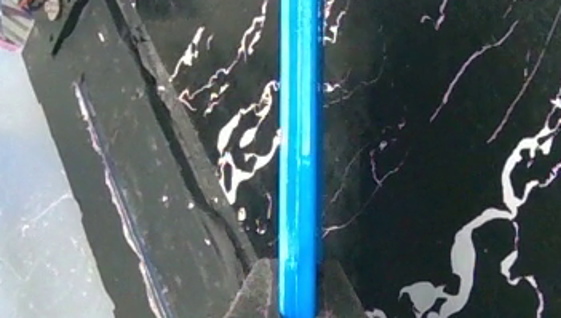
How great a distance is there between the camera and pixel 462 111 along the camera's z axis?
28.1cm

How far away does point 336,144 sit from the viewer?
33.4 centimetres

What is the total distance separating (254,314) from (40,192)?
51.8 centimetres

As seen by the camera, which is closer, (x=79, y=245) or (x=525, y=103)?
(x=525, y=103)

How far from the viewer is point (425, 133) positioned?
295 mm

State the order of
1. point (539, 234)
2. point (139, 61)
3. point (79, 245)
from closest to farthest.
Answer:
point (539, 234), point (139, 61), point (79, 245)

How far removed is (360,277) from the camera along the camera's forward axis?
31.9 cm

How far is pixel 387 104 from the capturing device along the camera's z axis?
0.31m

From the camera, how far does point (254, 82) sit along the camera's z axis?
382 mm

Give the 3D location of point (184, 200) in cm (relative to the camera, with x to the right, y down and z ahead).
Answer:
(-5.9, 2.6, 43.2)

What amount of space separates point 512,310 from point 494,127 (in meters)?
0.07

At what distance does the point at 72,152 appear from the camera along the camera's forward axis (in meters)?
0.54

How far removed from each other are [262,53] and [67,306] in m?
0.28

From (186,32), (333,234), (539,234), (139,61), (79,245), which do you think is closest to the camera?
(539,234)

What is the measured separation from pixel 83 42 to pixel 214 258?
0.23 meters

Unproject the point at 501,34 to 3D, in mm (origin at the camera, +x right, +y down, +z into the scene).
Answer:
(87, -49, 270)

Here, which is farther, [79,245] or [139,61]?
[79,245]

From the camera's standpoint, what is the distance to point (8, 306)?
24.89 inches

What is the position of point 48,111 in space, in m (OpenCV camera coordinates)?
(-0.191, -0.039, 0.581)

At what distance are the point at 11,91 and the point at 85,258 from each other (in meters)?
0.21

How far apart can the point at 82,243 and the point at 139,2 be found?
185 millimetres

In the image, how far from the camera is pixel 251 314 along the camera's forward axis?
10.8 centimetres

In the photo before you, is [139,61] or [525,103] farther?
[139,61]
